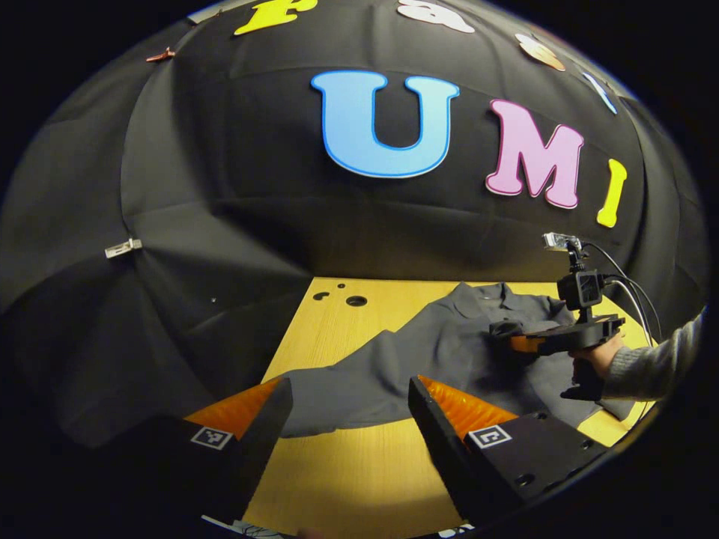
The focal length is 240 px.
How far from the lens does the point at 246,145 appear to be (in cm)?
44.6

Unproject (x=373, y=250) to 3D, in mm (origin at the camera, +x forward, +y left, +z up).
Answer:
(646, -38, 59)

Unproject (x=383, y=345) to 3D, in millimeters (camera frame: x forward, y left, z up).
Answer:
(395, -43, -149)

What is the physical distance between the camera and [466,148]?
454 mm

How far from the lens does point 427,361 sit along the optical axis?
1.312 feet

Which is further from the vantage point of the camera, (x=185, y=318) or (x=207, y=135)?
(x=185, y=318)

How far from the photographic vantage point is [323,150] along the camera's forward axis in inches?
18.22

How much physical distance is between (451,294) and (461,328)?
0.146 metres

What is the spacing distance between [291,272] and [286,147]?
1.308 feet

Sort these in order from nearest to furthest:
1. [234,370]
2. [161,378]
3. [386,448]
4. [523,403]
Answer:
[386,448] < [523,403] < [161,378] < [234,370]

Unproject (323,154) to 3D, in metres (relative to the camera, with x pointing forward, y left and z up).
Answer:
(0.469, 0.075, 0.288)

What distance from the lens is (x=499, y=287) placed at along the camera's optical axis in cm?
65.4

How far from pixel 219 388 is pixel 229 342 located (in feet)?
0.556

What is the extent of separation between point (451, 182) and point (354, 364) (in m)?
0.495

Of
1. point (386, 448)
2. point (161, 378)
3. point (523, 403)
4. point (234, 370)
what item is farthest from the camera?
point (234, 370)

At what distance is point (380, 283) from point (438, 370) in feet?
1.219

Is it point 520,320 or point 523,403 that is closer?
point 523,403

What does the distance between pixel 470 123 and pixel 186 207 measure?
2.408ft

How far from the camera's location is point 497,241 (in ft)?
1.964

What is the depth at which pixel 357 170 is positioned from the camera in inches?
19.12

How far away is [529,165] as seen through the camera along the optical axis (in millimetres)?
452

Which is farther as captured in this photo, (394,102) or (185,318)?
(185,318)

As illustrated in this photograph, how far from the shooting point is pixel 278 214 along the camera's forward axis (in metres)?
0.563
